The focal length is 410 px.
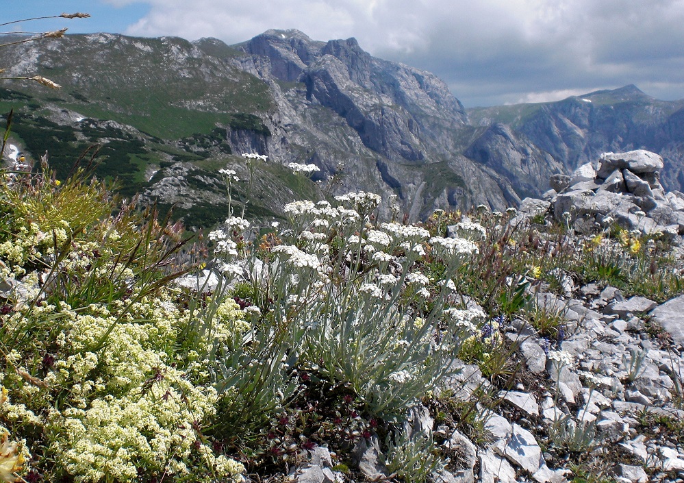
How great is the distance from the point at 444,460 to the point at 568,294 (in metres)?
6.12

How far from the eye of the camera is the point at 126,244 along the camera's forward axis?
5.26m

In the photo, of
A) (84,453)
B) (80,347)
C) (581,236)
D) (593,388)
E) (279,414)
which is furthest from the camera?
(581,236)

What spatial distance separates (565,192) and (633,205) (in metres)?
3.34

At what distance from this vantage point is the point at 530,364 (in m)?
6.24

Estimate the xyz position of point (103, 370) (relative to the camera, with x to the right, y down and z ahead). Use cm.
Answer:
(-202, 109, 346)

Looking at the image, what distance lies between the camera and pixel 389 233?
6762mm

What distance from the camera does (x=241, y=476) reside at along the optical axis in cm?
307

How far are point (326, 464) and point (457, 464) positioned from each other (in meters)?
1.49

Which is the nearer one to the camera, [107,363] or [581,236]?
[107,363]

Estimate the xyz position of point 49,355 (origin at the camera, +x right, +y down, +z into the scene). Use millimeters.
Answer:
(-2434, 946, 3408)

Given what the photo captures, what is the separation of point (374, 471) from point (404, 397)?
77cm

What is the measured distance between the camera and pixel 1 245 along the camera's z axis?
4.40m

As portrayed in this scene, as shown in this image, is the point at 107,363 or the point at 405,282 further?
the point at 405,282

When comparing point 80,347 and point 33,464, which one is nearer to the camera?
point 33,464

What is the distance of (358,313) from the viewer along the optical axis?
16.3 ft

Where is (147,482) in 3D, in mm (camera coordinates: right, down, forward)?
(-1362, 1688, 2867)

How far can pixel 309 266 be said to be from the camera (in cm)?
438

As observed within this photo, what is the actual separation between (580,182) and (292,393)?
1947 cm

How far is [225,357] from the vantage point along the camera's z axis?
4.02m

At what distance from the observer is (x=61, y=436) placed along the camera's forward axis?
2.82 metres

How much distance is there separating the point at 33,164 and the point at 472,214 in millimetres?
12288

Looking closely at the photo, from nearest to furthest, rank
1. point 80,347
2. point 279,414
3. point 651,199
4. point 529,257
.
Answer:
point 80,347 < point 279,414 < point 529,257 < point 651,199
